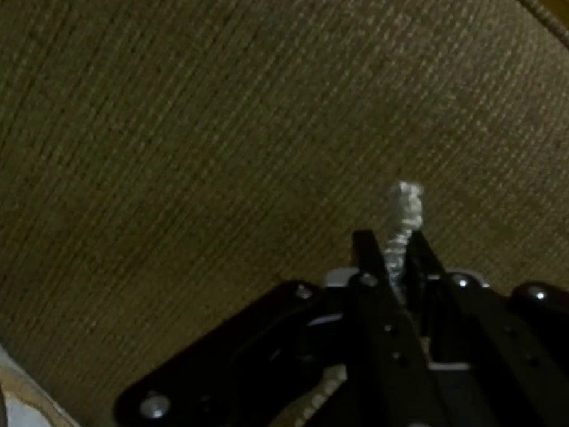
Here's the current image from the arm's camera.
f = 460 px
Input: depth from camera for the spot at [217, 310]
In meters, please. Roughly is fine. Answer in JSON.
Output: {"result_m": 0.21}
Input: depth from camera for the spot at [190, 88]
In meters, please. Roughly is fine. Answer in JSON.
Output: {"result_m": 0.17}
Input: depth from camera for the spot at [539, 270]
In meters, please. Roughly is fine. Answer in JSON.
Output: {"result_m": 0.21}
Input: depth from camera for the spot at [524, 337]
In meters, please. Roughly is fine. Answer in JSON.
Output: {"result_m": 0.09}
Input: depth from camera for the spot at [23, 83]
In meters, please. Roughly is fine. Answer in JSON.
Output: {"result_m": 0.18}
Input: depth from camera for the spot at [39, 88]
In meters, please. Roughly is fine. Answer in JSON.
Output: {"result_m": 0.18}
